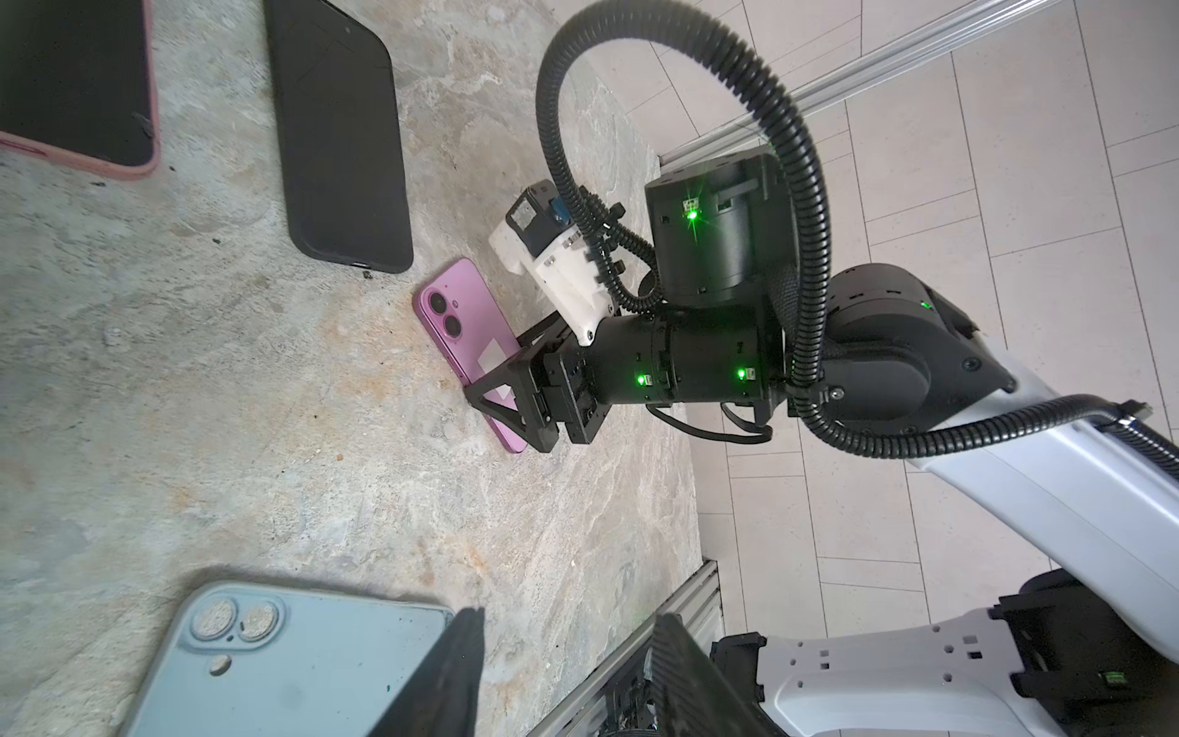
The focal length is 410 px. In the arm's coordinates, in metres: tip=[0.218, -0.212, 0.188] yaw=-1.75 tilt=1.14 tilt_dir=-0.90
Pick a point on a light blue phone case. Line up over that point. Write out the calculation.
Light blue phone case: pixel (272, 661)
Spot straight below the gripper: (250, 581)
Gap right in the picture ~ 0.018 m
Gap up in the picture ~ -0.035 m
Picture right, in the arm's axes = (cos(yaw), sin(yaw)) = (cos(-1.75), sin(-1.75)) = (-0.178, -0.984)
Picture up, in the arm's axes = (-sin(yaw), cos(yaw)) = (0.984, -0.178)
Move = gap right * picture right + gap up * picture up = 0.018 * (-0.178, -0.984) + (-0.035) * (0.984, -0.178) = (-0.038, -0.011) m
New position = tip + move = (0.218, -0.212) + (-0.038, -0.011) = (0.180, -0.223) m
Distance to move = sqrt((-0.038)**2 + (-0.011)**2) = 0.040 m
Lined up before the move (within 0.02 m)? 0.040 >= 0.02, so no
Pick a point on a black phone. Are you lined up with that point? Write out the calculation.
Black phone: pixel (329, 57)
Spot straight below the gripper: (250, 581)
Gap right in the picture ~ -0.013 m (measured parallel to the ground, though from here the point appears right of the landing spot)
Gap up in the picture ~ 0.276 m
Picture right, in the arm's axes = (cos(yaw), sin(yaw)) = (cos(-1.75), sin(-1.75)) = (-0.178, -0.984)
Picture up, in the arm's axes = (-sin(yaw), cos(yaw)) = (0.984, -0.178)
Move = gap right * picture right + gap up * picture up = -0.013 * (-0.178, -0.984) + 0.276 * (0.984, -0.178) = (0.274, -0.036) m
New position = tip + move = (0.218, -0.212) + (0.274, -0.036) = (0.492, -0.248) m
Distance to move = sqrt(0.274**2 + (-0.036)**2) = 0.276 m
Lined up (within 0.02 m)? 0.276 >= 0.02, so no
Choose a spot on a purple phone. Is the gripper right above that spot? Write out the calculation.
Purple phone: pixel (456, 308)
Spot straight below the gripper: (250, 581)
Gap right in the picture ~ 0.101 m
Gap up in the picture ~ 0.170 m
Picture right, in the arm's axes = (cos(yaw), sin(yaw)) = (cos(-1.75), sin(-1.75)) = (-0.178, -0.984)
Picture up, in the arm's axes = (-sin(yaw), cos(yaw)) = (0.984, -0.178)
Move = gap right * picture right + gap up * picture up = 0.101 * (-0.178, -0.984) + 0.170 * (0.984, -0.178) = (0.149, -0.130) m
New position = tip + move = (0.218, -0.212) + (0.149, -0.130) = (0.367, -0.342) m
Distance to move = sqrt(0.149**2 + (-0.130)**2) = 0.198 m
Lined up (within 0.02 m)? 0.198 >= 0.02, so no
